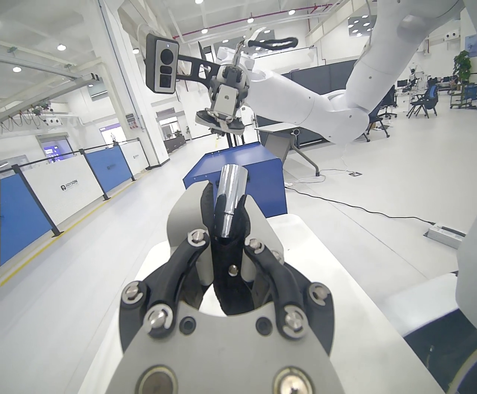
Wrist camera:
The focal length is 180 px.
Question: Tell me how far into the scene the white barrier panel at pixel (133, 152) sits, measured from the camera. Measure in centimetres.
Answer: ~552.9cm.

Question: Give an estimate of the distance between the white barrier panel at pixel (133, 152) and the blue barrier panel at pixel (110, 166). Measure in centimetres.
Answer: ~130.6cm.

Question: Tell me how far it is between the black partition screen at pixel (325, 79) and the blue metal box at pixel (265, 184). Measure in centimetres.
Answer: ~413.9cm.

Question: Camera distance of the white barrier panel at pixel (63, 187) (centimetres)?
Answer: ~305.5cm.

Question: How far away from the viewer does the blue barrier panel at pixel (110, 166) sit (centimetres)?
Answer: ~439.9cm.

